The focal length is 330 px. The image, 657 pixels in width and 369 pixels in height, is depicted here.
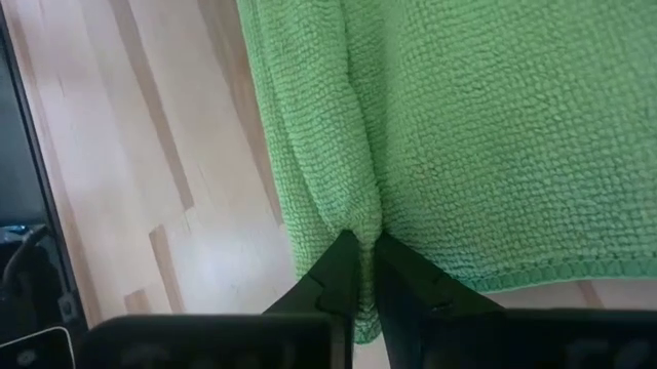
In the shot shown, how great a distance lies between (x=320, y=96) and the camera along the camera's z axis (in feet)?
0.344

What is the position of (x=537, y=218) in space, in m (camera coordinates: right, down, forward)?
(0.054, 0.009, 0.085)

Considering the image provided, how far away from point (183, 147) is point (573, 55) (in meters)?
0.162

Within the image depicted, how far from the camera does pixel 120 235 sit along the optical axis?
206mm

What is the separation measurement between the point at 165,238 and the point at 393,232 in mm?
136

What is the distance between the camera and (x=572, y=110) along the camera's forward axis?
8.0cm

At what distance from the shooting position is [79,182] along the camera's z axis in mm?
229

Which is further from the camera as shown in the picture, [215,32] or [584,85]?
[215,32]

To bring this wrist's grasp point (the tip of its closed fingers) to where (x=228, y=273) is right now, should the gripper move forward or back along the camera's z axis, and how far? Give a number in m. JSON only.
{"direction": "forward", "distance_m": 0.050}

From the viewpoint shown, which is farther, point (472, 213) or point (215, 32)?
point (215, 32)

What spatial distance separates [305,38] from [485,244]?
0.082 m

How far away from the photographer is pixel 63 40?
227 millimetres

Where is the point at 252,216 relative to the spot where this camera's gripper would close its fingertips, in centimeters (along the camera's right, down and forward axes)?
(-4.4, -0.5, 4.0)

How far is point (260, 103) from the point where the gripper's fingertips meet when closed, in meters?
0.060

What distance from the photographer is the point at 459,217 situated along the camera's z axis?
9.2 centimetres

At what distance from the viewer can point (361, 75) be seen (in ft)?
0.349

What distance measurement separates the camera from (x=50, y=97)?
243mm

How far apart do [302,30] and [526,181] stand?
0.080 m

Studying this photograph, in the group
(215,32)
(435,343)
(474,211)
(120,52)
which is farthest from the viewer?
(120,52)

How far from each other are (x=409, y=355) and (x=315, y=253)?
4.6 cm

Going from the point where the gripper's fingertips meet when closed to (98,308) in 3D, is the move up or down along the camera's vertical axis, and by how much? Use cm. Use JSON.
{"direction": "down", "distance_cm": 6.5}

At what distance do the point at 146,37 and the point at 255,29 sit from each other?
3.89 inches

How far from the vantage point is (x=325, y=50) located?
0.105m

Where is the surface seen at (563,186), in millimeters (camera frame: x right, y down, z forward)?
(58, 0, 81)

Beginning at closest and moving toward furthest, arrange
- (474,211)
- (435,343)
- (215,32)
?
(435,343)
(474,211)
(215,32)

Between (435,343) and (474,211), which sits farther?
(474,211)

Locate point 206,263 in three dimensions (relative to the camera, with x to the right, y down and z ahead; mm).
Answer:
(-61, 39, 167)
